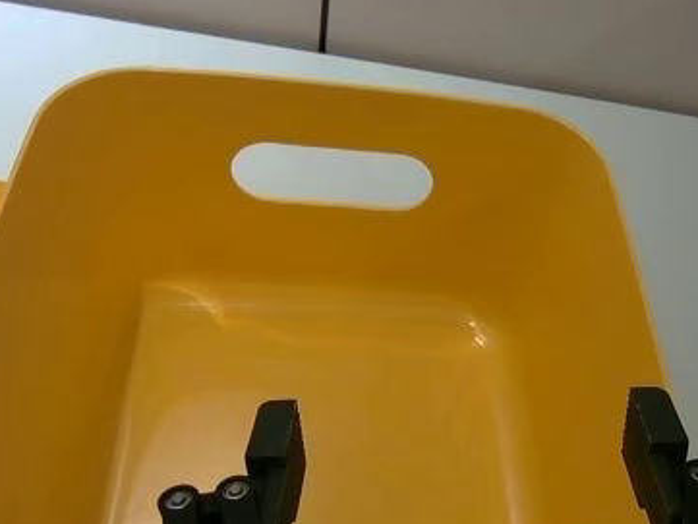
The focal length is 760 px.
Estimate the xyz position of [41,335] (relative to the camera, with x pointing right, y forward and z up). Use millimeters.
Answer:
(-95, 248, -24)

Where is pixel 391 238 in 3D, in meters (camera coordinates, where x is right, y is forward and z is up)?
(0.019, 0.336, 0.010)

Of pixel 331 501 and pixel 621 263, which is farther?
pixel 331 501

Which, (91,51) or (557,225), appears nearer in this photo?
(557,225)

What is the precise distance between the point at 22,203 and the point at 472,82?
0.297m

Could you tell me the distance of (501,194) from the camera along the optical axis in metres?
0.310

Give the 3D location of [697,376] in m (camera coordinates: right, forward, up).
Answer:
(0.169, 0.350, -0.055)

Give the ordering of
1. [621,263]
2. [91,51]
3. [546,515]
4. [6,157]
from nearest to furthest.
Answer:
[621,263]
[546,515]
[6,157]
[91,51]

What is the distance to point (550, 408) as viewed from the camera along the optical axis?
0.993 feet

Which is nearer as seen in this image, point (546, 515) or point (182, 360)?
point (546, 515)

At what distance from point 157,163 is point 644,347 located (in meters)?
0.188

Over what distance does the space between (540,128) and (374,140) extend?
0.203 feet

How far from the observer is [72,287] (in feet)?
0.925

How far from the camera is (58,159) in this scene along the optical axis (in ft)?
0.868

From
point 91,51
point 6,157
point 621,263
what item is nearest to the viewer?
point 621,263

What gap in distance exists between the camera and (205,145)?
0.293m

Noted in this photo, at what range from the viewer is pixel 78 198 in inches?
11.13

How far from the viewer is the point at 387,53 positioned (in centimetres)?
46.3

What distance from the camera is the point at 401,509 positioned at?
0.303 metres

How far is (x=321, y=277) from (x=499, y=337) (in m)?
0.088

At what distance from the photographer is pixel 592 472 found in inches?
10.23

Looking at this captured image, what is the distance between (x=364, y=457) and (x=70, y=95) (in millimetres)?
173

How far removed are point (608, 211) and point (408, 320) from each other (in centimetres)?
12.2
